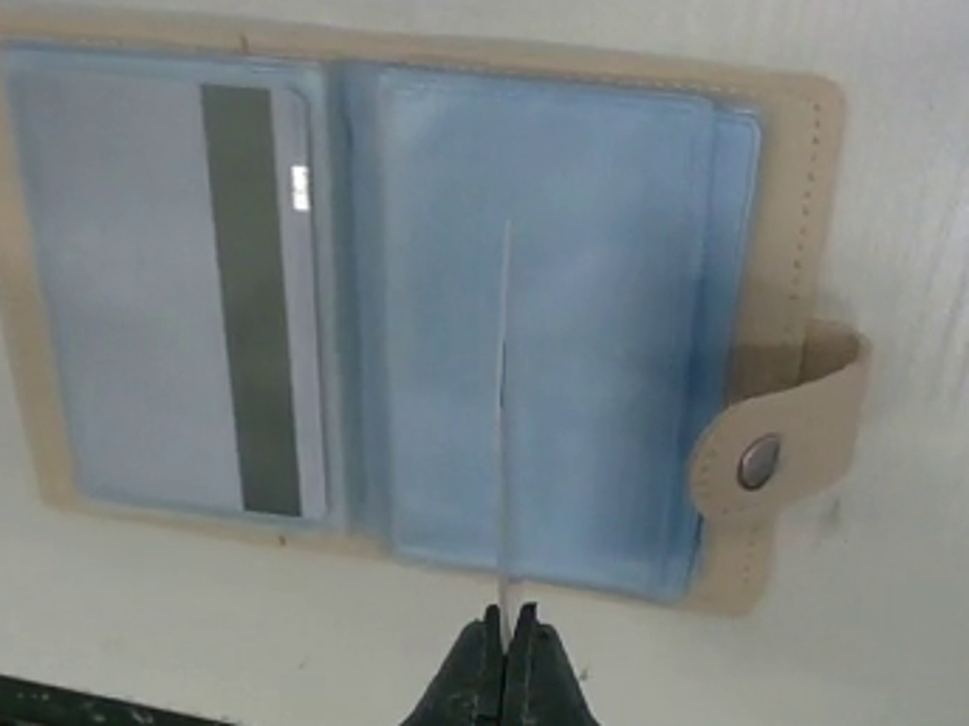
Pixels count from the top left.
### If the soft folding card holder at <258, 227> were used as a stand-in for the size of the thin silver-grey plastic card at <165, 162>, would that underestimate or overestimate the size of the thin silver-grey plastic card at <165, 162>?
Overestimate.

### Is the thin silver-grey plastic card at <165, 162> closest to the right or left edge of the photo?
Left.

### Two boxes are each made to snugly fit one item, the thin silver-grey plastic card at <165, 162> or the soft folding card holder at <258, 227>. Which box is made for the soft folding card holder at <258, 227>, the smaller box or the bigger box?
The bigger box.

